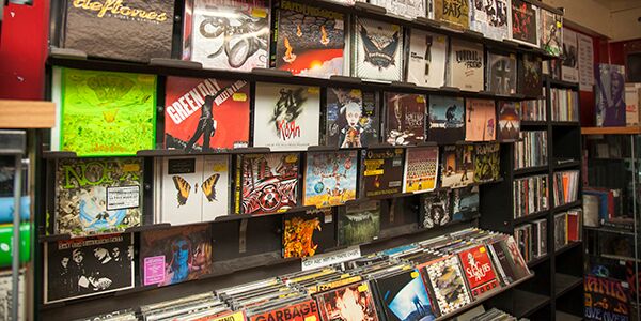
Operator: Report the depth value at the psychedelic album cover at (x=106, y=112). In m, please. No need to be exact. Return JSON.
Robot: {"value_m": 0.66}
Operator: Report the depth value at the spot at (x=265, y=190). In m, please. No need to be exact. Return JSON.
Robot: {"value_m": 0.82}
Operator: Report the depth value at the spot at (x=152, y=219). In m, please. No need to be exact. Return JSON.
Robot: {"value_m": 0.71}
Operator: Report the depth value at the spot at (x=212, y=97). In m, please. No need to be exact. Return JSON.
Robot: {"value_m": 0.74}
Operator: Report the depth value at the spot at (x=75, y=182). In m, please. No need to be exact. Return JSON.
Robot: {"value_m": 0.66}
